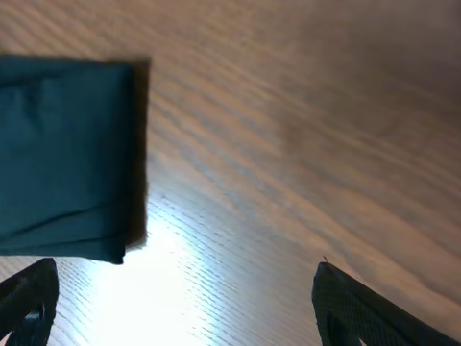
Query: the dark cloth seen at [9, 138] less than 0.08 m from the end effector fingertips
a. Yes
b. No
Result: b
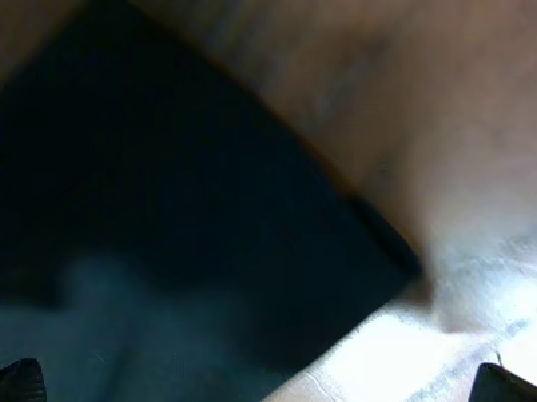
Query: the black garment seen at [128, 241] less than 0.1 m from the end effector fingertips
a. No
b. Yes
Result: b
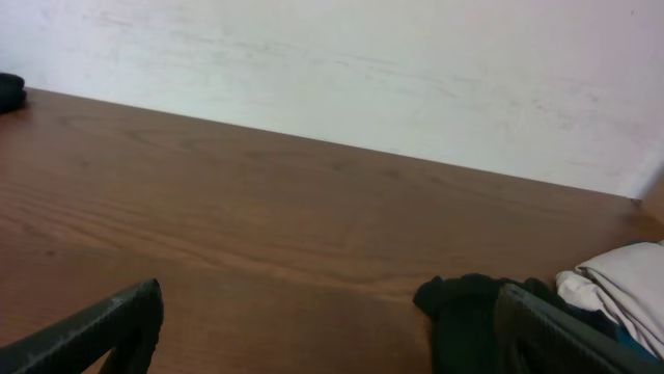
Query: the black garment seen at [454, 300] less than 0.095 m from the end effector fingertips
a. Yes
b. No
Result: b
